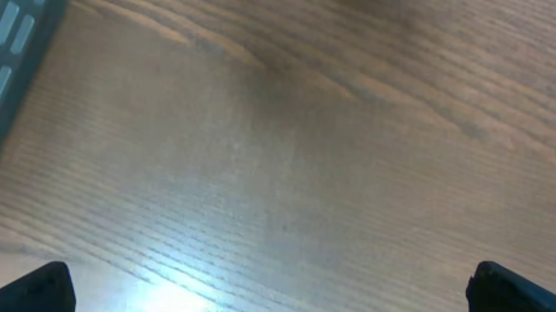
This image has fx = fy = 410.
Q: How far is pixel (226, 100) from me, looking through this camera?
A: Roughly 12.5 in.
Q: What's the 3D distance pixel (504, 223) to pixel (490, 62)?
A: roughly 5.1 in
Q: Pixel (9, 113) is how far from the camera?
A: Approximately 11.6 in.
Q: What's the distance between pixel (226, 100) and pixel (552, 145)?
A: I get 10.3 in.
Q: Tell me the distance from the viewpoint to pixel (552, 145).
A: That's 13.1 in.
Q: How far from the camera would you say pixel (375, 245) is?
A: 12.6 in, roughly.
